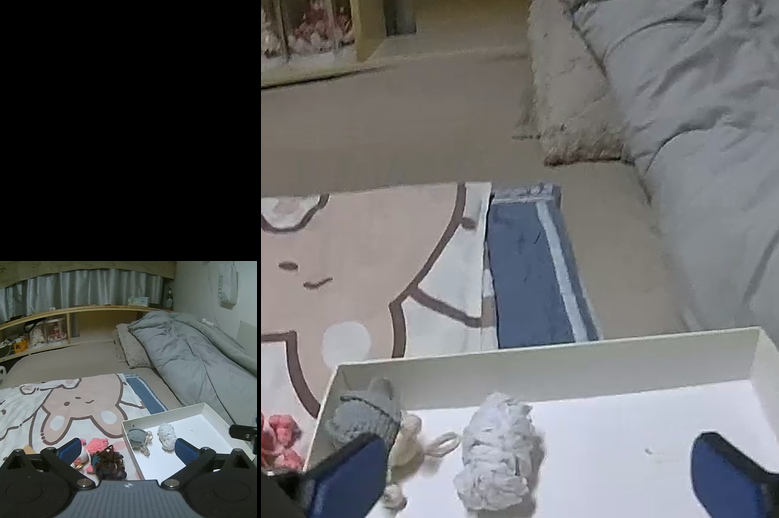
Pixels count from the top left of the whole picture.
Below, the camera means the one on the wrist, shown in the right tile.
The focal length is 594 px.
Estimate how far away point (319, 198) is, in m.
0.679
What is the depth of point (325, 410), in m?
0.370
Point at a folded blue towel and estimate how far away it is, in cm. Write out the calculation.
Location: (532, 269)
Edge pixels: (489, 272), (575, 261)
Size in the image = √((575 − 489)² + (272 − 261)²) = 87 px
Physical size ≈ 8.7 cm
Depth = focal length × physical size ÷ size in the image = 594 × 8.7 ÷ 87 = 59.4 cm
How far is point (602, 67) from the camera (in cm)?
76.5
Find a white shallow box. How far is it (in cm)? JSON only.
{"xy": [555, 361], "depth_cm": 41.9}
